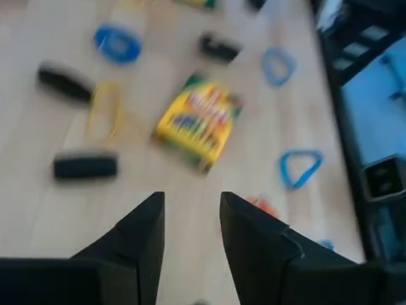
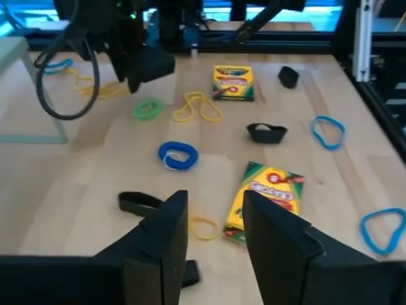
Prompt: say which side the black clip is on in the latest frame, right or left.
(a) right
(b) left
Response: a

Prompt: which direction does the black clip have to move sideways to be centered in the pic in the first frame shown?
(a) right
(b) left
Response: a

